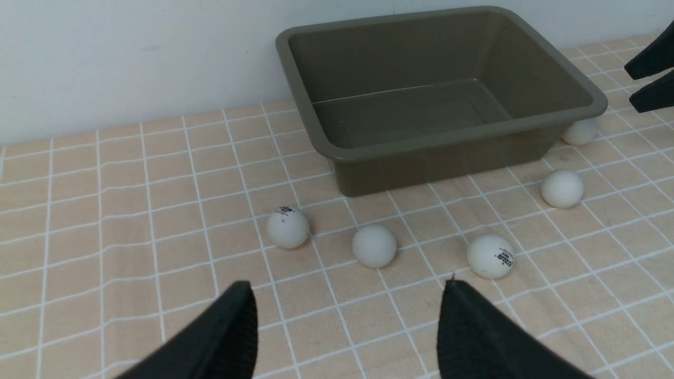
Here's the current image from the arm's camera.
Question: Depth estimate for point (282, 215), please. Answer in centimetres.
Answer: 42.9

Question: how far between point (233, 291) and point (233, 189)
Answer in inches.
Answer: 15.9

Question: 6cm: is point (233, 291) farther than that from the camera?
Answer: yes

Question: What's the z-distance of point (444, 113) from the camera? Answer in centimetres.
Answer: 59.9

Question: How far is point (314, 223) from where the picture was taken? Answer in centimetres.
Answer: 47.4

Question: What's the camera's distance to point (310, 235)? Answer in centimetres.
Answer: 46.5

